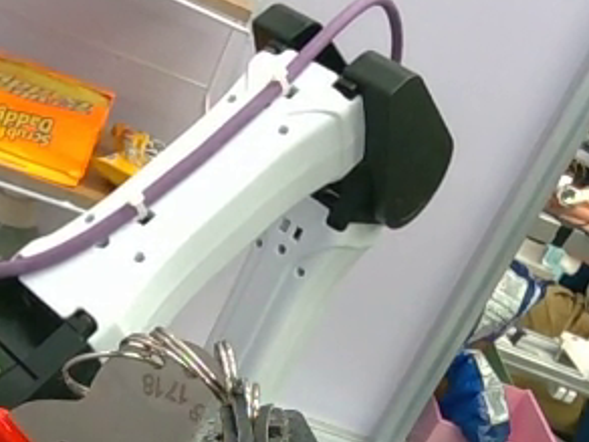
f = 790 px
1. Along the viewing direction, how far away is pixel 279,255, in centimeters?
47.9
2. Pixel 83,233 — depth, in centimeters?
35.4
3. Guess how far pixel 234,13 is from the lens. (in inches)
20.8
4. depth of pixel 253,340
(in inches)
19.5
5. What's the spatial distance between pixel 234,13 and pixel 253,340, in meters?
0.210
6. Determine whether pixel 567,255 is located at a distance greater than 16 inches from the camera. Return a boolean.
true
